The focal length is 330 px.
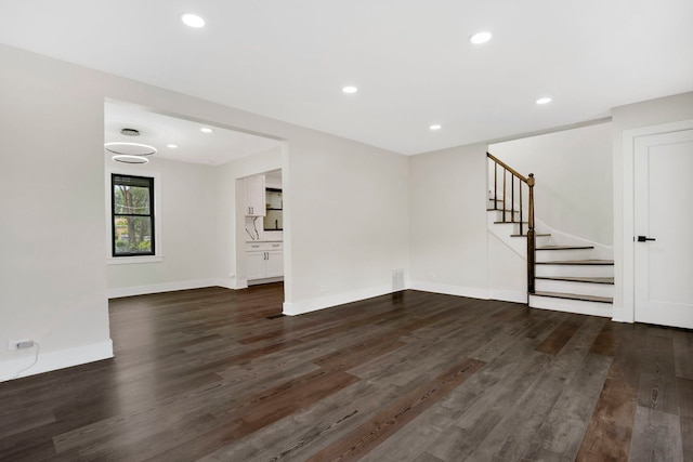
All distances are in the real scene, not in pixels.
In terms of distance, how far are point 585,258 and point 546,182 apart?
5.07 feet

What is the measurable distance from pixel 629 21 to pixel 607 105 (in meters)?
1.94

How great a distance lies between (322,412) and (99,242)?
249cm

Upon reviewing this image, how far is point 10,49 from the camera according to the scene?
2.60m

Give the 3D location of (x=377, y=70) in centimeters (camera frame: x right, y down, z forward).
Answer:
(28, -145, 302)

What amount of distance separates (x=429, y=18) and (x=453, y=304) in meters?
3.91

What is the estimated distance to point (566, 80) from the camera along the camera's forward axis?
10.6 ft

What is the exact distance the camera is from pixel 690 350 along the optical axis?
119 inches

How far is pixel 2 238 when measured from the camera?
2.56 metres

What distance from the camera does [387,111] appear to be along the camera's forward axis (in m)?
4.06

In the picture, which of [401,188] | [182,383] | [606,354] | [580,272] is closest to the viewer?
[182,383]

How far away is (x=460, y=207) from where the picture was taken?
18.7ft

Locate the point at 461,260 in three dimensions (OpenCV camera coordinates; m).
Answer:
(1.98, 0.50, 5.71)

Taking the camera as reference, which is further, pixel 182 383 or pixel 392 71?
pixel 392 71

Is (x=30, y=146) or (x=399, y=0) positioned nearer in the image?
(x=399, y=0)

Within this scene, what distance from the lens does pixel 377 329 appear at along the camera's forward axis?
380 cm

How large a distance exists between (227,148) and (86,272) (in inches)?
135

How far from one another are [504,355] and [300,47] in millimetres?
3118

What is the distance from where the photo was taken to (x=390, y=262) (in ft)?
20.0

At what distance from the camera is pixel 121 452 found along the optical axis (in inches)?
66.1

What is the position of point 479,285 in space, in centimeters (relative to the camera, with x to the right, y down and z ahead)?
(219, 89, 551)

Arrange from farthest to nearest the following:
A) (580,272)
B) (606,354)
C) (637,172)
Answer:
(580,272) → (637,172) → (606,354)
